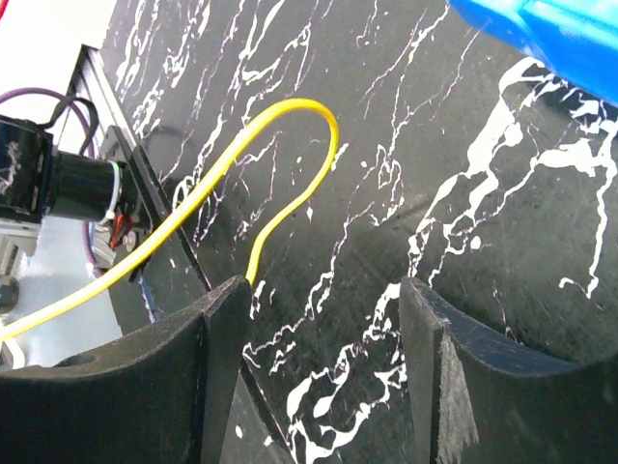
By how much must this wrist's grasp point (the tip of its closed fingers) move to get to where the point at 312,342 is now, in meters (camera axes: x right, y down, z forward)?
(-0.003, 0.038, 0.067)

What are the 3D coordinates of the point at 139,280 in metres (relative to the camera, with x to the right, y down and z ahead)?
(-0.150, 0.044, 0.385)

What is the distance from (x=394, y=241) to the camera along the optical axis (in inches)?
7.37

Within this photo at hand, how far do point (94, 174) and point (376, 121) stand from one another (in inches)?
12.02

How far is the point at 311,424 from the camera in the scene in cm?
20.9

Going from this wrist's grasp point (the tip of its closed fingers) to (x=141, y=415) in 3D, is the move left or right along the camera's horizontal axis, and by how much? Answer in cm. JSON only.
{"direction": "left", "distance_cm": 3.2}

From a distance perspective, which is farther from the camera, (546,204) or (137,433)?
(546,204)

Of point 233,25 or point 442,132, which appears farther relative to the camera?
point 233,25

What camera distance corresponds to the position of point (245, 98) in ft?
0.975

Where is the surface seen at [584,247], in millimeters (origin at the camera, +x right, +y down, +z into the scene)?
(91, 5, 130)

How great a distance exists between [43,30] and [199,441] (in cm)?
68.4

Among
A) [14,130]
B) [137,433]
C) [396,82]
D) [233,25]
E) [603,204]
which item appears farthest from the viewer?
[14,130]

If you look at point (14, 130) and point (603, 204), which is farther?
point (14, 130)

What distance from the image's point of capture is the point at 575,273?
13.1 cm

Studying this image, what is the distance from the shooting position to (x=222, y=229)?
11.64 inches

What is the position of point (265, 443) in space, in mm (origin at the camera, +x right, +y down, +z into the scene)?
(-24, 118, 234)

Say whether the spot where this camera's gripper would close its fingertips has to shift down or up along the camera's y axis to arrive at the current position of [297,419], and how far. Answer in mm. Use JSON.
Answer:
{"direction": "down", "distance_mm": 78}

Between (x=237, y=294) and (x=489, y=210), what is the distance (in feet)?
0.324

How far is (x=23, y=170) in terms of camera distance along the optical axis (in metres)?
0.351

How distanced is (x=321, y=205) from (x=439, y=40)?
0.322ft

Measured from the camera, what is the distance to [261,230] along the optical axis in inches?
10.28

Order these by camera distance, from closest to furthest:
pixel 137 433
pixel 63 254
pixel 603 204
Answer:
pixel 137 433 < pixel 603 204 < pixel 63 254

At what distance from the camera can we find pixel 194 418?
0.093 m

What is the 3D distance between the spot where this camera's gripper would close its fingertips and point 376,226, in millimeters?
58

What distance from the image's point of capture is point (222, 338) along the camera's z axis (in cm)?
11.5

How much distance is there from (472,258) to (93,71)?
2.028 feet

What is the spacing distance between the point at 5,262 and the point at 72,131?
1.205ft
